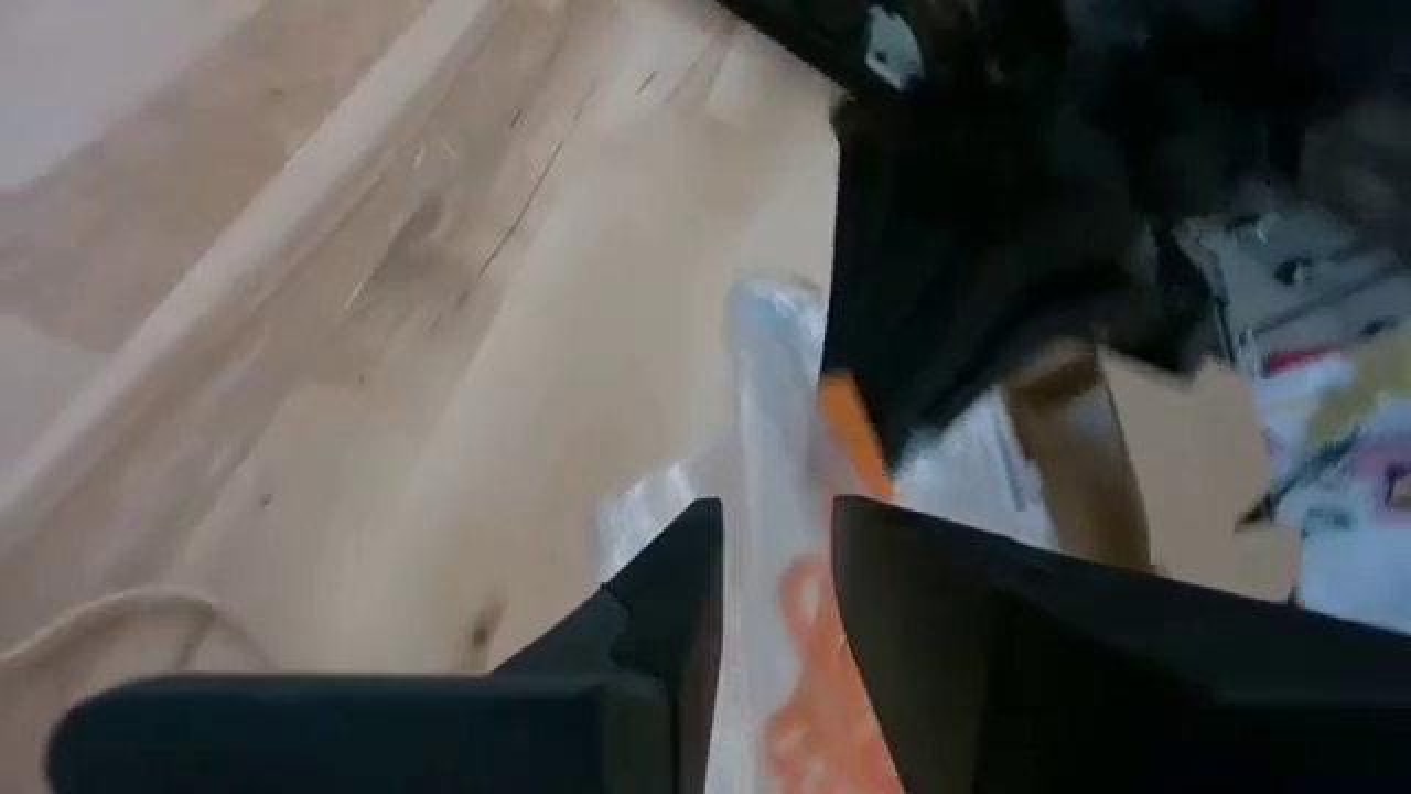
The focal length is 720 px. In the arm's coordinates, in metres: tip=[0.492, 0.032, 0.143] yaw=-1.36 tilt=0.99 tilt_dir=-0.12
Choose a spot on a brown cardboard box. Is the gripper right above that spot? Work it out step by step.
Brown cardboard box: pixel (1138, 440)
Spot straight below the gripper: (535, 681)
Gap right in the picture ≈ 0.253 m
Gap up in the picture ≈ 0.118 m
Picture right, in the arm's axes = (cos(yaw), sin(yaw)) = (cos(-1.36), sin(-1.36)) = (0.209, -0.978)
Picture up, in the arm's axes = (-sin(yaw), cos(yaw)) = (0.978, 0.209)
Move = gap right · picture right + gap up · picture up = 0.253 · (0.209, -0.978) + 0.118 · (0.978, 0.209) = (0.168, -0.223) m
New position = tip + move = (0.492, 0.032) + (0.168, -0.223) = (0.660, -0.191) m
Distance to move = √(0.168² + (-0.223)²) = 0.279 m
Lined up (within 0.02 m)? 0.279 ≥ 0.02, so no
